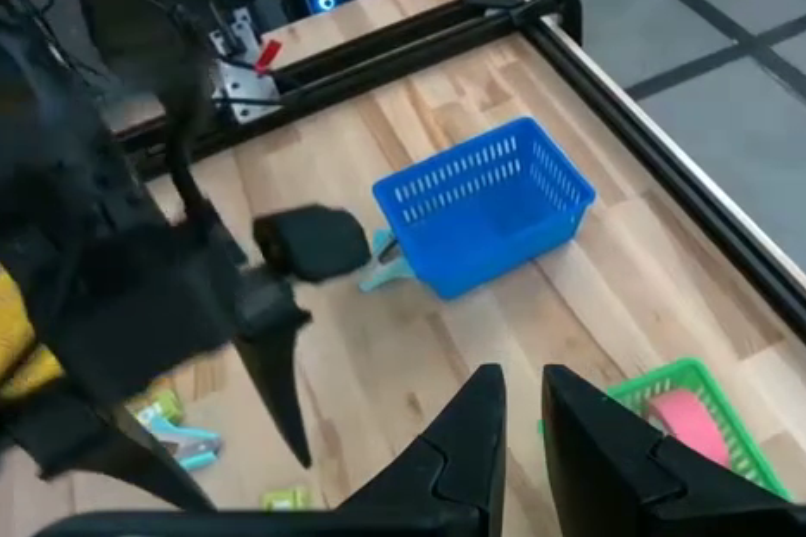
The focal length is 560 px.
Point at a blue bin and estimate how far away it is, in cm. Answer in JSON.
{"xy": [485, 206], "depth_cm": 51.8}
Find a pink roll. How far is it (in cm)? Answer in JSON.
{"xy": [677, 411], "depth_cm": 33.7}
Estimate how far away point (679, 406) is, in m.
0.34
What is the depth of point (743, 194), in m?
1.62
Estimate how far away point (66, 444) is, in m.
0.19
